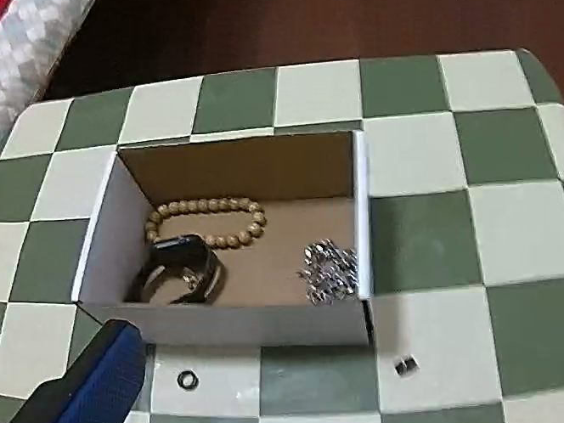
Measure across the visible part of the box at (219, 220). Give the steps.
True size ≈ 13.9 cm
Endpoints: (217, 141), (224, 346)
Size in pixels = √((224 - 217)² + (346 - 141)²) = 205 px
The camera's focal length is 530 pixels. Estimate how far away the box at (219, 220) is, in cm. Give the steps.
Depth = focal length × true size / size in pixels = 530 × 13.9 / 205 = 35.9 cm
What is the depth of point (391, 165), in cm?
41.7
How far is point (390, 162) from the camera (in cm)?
41.8
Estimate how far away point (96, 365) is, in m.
0.088
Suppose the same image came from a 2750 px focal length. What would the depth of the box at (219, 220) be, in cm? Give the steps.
Depth = focal length × true size / size in pixels = 2750 × 13.9 / 205 = 186.5 cm
